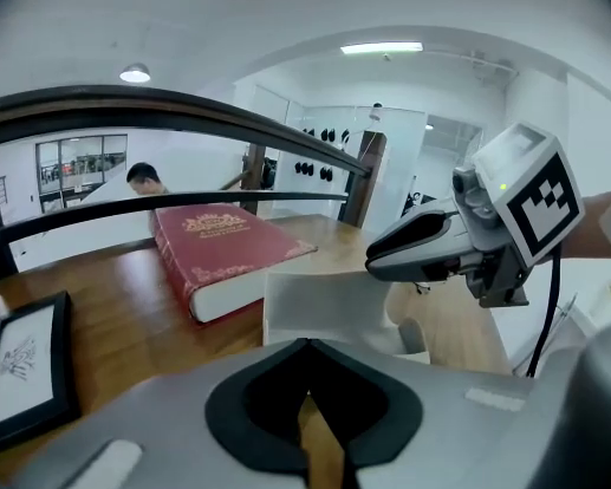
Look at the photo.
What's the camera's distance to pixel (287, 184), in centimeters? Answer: about 385.9 cm
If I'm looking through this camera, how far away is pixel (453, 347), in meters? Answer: about 0.171 m
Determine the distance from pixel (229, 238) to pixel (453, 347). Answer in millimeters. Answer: about 338 mm
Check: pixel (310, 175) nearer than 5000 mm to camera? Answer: yes
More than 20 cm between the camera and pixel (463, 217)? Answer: no
